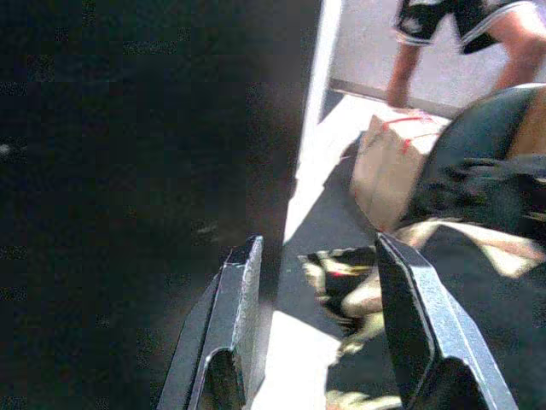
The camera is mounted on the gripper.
Q: I need to know which of the spot at pixel (x=386, y=275) and the spot at pixel (x=491, y=238) is farther from the camera. Format: JSON
A: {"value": "spot at pixel (x=491, y=238)"}
Q: Can you measure the spot at pixel (x=450, y=306) to the spot at pixel (x=386, y=275) in centimetres? Format: JSON
A: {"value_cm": 2.3}
Q: How far into the scene is the spot at pixel (x=410, y=343), counting from the camera in centimetres? Format: JSON
A: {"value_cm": 7.8}
Q: Report the depth value at the spot at pixel (x=213, y=23). Answer in centimetres. Format: JSON
A: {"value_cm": 19.7}
